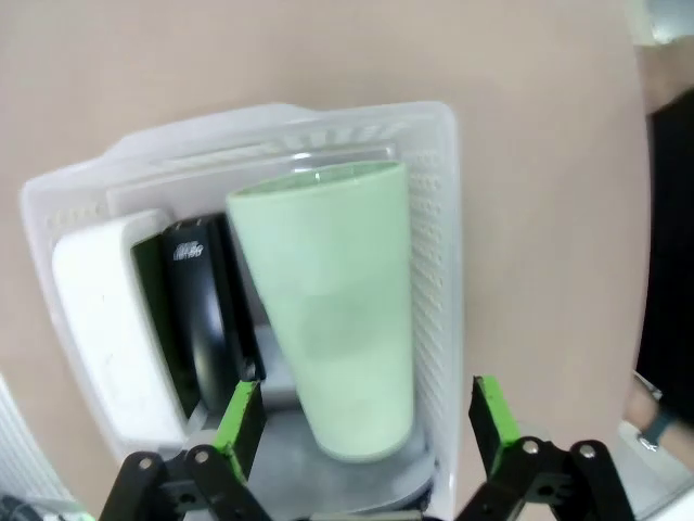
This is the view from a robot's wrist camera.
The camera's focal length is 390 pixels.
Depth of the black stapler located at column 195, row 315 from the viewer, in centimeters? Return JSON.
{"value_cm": 21.3}

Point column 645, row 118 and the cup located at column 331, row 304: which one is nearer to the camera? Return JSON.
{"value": "cup located at column 331, row 304"}

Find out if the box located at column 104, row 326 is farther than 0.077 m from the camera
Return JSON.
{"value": true}

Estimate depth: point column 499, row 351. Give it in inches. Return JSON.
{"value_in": 11.2}

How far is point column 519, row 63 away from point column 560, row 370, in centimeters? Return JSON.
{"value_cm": 24.7}

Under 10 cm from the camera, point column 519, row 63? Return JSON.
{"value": false}

